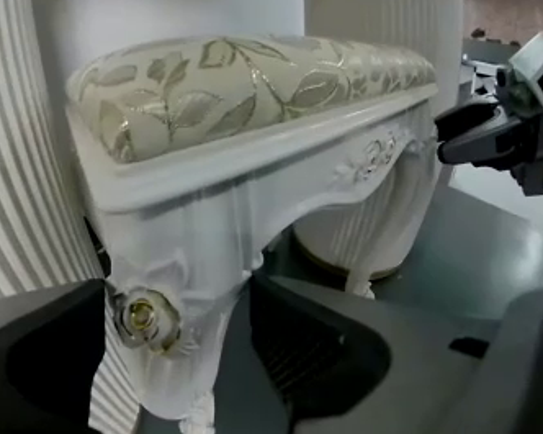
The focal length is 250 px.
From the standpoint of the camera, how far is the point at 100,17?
0.30 meters

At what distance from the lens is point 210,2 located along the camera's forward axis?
432 mm

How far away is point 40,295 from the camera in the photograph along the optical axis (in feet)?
0.18

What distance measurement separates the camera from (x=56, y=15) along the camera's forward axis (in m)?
0.24

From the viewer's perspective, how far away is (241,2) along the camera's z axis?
48.0 centimetres

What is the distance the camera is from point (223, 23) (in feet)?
1.59

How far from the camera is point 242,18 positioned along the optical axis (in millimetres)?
508
